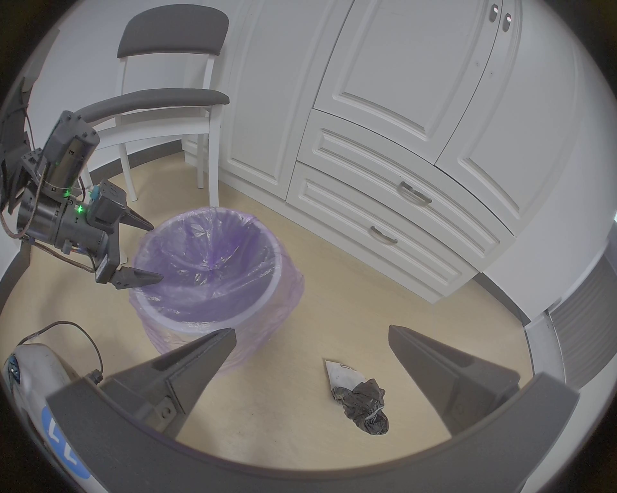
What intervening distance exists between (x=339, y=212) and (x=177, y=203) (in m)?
0.686

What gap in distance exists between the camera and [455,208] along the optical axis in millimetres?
396

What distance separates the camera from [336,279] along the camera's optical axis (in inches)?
23.00

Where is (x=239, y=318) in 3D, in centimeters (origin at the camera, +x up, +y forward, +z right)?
(-8.3, 17.7, -8.1)

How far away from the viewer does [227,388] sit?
0.270 metres

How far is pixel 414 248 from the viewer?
53.5 centimetres

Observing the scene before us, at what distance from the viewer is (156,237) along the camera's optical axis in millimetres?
214

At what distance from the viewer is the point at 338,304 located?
20.21 inches

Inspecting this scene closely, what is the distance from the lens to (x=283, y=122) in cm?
48.6

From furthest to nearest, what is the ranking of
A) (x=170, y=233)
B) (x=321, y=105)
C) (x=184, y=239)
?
(x=321, y=105), (x=184, y=239), (x=170, y=233)

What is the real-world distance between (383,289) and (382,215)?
0.293 metres

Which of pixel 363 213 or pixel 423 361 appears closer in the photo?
pixel 423 361

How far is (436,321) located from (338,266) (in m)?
0.502

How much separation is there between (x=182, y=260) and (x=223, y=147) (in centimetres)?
63.5

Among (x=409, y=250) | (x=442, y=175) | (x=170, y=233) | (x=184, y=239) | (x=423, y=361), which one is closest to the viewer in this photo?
(x=423, y=361)

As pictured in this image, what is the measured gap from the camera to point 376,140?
40.5 cm

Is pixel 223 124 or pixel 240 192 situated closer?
pixel 223 124

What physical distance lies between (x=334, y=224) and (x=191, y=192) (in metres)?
0.680

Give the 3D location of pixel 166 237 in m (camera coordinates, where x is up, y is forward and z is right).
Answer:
(0.017, 0.234, -0.247)

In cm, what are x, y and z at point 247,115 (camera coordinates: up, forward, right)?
(50.8, 51.6, -23.6)

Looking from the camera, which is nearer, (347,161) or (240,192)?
(347,161)

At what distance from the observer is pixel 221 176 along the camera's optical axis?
2.534 feet

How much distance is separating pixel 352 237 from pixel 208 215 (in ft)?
1.636
